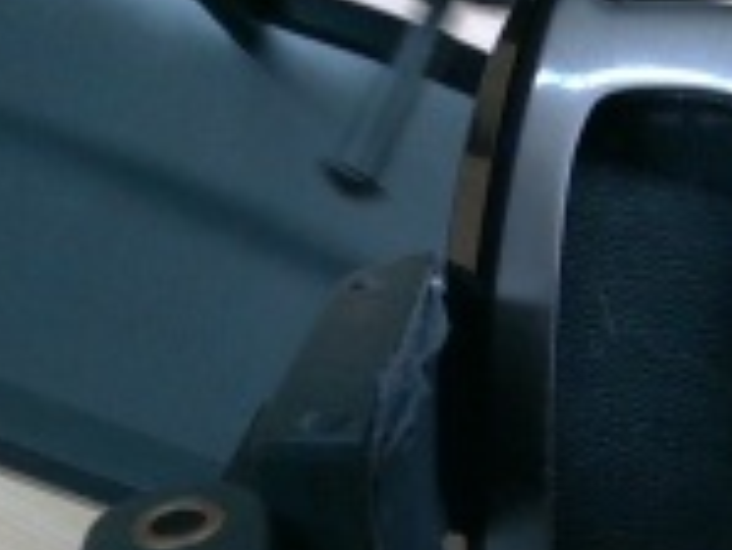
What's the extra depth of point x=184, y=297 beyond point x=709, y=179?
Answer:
24.9 cm
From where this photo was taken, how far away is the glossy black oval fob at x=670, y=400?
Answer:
8.7 cm
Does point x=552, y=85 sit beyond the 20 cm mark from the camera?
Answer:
no
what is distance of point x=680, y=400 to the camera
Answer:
8.6 cm
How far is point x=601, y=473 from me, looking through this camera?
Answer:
8.9 cm
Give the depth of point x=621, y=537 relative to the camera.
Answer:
8.9 cm
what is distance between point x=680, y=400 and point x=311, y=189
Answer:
25.1 cm
